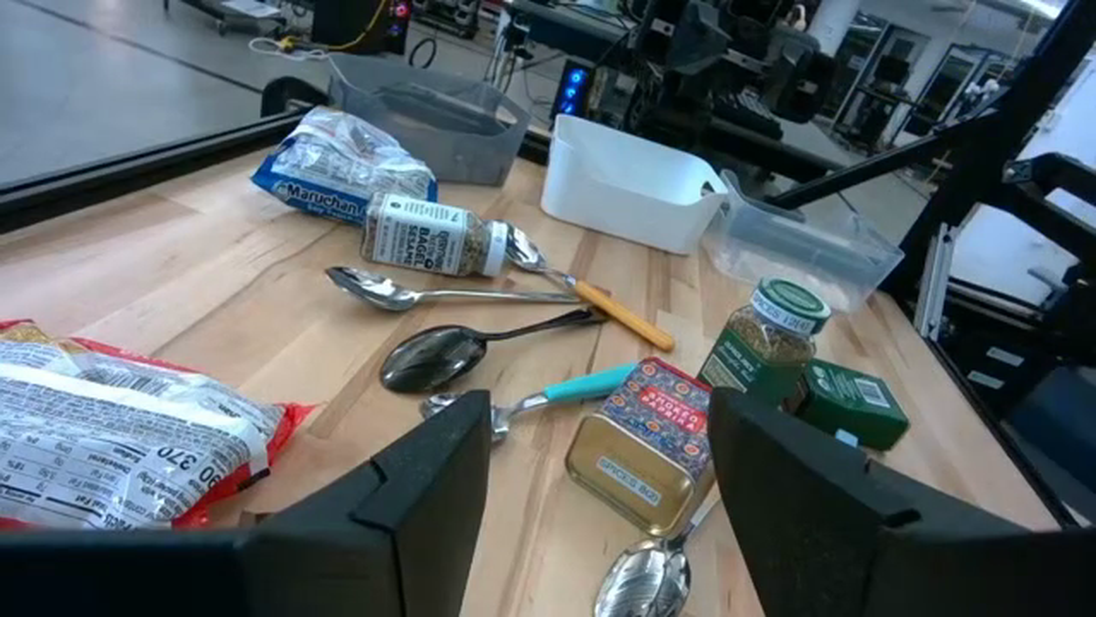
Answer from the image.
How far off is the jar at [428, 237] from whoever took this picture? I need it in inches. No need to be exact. 16
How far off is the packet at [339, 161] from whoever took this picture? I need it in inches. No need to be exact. 17
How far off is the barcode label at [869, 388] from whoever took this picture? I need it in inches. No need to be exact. 17
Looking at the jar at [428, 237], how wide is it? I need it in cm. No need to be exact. 5
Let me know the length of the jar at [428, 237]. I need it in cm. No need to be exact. 10
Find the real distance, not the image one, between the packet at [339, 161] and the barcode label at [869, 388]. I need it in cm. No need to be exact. 45
